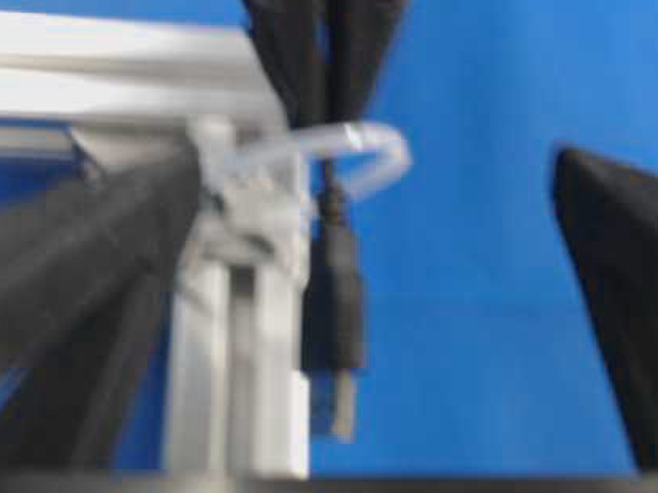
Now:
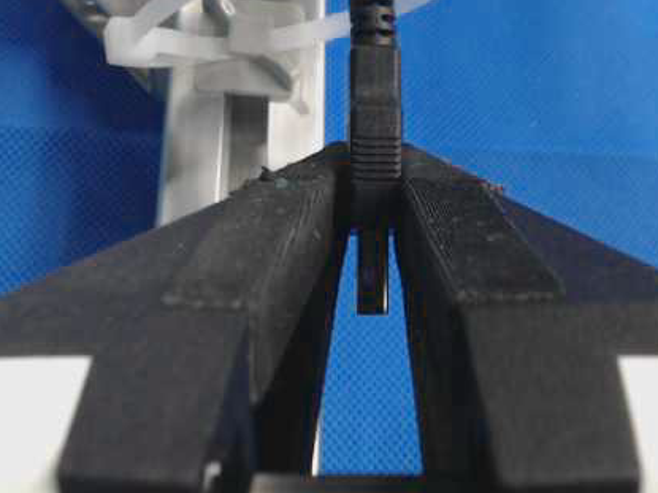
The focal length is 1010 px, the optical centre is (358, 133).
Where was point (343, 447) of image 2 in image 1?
out of view
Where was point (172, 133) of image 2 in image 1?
[182, 298]
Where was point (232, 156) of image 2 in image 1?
[231, 315]
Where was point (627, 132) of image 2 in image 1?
[562, 283]
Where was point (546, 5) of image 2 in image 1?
[492, 176]
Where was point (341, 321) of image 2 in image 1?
[323, 452]
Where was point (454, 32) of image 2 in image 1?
[415, 202]
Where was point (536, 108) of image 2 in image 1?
[485, 265]
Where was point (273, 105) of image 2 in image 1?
[264, 273]
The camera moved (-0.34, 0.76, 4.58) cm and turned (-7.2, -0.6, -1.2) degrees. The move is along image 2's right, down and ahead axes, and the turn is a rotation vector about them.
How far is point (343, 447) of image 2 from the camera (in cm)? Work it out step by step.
Same point in image 1: out of view, so can't triangulate
Depth by eye ~ 19.0 cm
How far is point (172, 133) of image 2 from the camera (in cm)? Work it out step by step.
Same point in image 1: (182, 298)
Lens distortion: small
Corrected for the turn = (182, 298) rotated by (7.2, 0.6, 1.2) degrees = (193, 166)
Disparity in y = 166 - 133 = 33 px
Pixels from centre = 166 - 133 = 33 px
Depth = (focal length * move down - pixels from centre * move ahead) / disparity = (1010 * 0.76 - 33 * 4.58) / 33 = (767.6 - 151.14) / 33 = 616.46 / 33 = 18.7 cm
